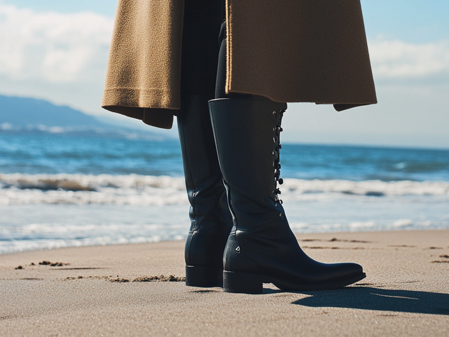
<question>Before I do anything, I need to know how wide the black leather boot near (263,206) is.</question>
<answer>0.1 meters</answer>
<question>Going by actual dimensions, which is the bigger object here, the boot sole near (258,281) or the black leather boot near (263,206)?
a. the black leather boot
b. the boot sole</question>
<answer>a</answer>
